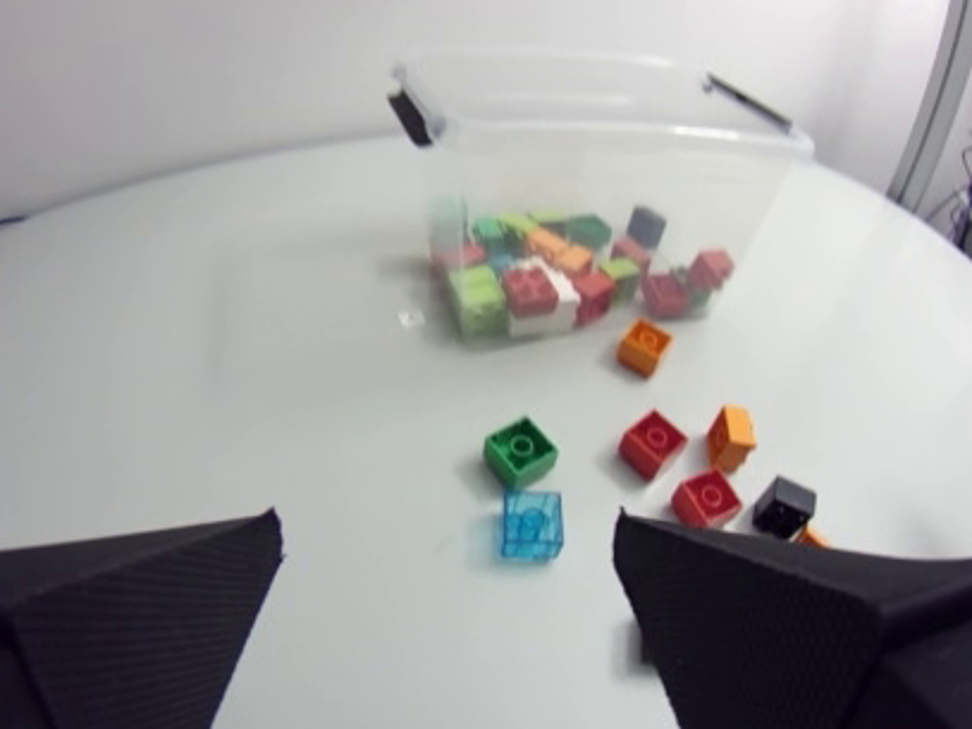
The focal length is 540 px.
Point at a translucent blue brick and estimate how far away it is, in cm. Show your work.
Pixel: (533, 507)
Edge pixels: (532, 493), (532, 560)
Apparent size = 560 − 493 = 67 px
Physical size ≈ 3.7 cm
Depth = focal length × physical size / apparent size = 540 × 3.7 / 67 = 29.8 cm
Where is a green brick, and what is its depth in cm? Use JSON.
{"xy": [519, 450], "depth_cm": 32.1}
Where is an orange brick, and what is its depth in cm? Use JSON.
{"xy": [641, 352], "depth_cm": 37.2}
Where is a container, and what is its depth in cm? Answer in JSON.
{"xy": [607, 161], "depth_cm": 28.4}
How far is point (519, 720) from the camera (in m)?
0.225
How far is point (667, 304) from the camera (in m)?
0.407
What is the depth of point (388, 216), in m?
0.524
